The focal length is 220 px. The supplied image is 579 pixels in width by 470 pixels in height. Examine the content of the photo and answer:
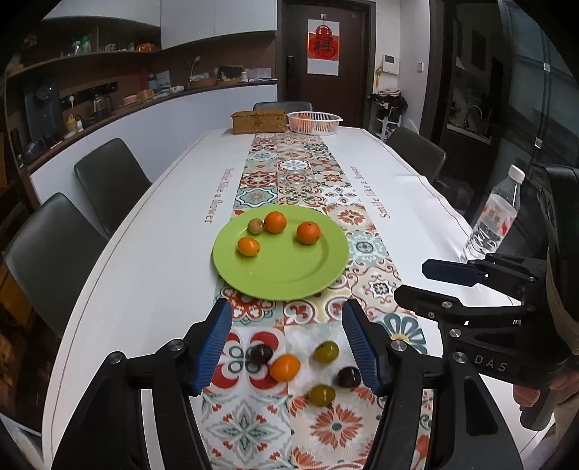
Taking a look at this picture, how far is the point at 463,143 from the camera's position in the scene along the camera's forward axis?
1.520m

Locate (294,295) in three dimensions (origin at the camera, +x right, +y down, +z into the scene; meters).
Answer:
(0.009, 0.065, 0.285)

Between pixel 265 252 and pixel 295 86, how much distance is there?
2.261m

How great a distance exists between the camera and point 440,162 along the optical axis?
56.7cm

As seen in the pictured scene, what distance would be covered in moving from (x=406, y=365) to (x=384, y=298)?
260 millimetres

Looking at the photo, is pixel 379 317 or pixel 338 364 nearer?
pixel 338 364

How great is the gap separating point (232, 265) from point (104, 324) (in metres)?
0.246

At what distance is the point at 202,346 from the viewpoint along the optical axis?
78 mm

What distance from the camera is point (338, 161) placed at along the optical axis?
26.77 inches

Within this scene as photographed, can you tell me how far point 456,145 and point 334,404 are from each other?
2.398 meters

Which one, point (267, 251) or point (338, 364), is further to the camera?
point (267, 251)

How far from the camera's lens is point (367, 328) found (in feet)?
0.290

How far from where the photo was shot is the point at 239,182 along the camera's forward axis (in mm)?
565

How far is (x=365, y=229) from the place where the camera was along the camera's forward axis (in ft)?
1.371

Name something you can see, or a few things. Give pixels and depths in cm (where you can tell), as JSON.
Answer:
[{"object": "closed woven box", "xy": [259, 122], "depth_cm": 91.1}, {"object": "clear water bottle", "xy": [496, 216]}, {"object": "green plate", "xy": [289, 274], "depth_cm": 33.0}, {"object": "patterned table runner", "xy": [289, 173], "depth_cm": 59.5}, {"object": "white slatted basket", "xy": [315, 122], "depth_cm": 88.8}]

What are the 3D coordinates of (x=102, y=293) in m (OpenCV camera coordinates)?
(-0.334, 0.087, 0.294)

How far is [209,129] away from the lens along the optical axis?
1730mm

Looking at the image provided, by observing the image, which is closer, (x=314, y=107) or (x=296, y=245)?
(x=296, y=245)
